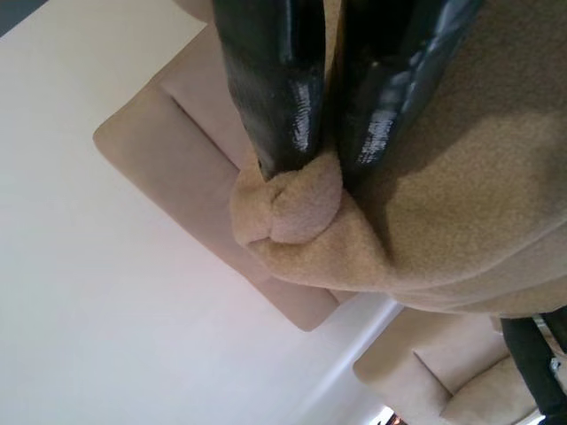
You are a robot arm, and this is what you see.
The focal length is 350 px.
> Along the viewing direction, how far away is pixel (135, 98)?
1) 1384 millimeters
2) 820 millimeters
2)
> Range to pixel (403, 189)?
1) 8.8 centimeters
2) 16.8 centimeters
1)
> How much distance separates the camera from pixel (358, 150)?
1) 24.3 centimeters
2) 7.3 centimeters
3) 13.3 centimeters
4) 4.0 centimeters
2)
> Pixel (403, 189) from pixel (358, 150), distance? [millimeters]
22 millimeters
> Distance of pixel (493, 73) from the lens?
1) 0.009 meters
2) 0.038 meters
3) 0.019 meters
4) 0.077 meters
4)
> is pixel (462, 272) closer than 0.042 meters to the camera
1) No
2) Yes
1)
